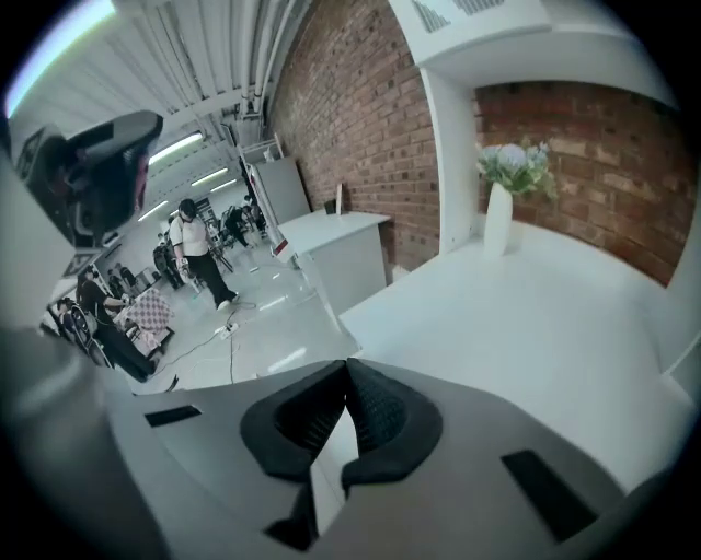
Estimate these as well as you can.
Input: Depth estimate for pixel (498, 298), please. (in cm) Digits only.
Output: 27.3
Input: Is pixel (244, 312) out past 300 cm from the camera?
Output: Nope
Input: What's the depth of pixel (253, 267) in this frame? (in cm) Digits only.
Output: 274.2
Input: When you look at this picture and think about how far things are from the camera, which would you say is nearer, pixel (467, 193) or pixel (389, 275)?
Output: pixel (467, 193)
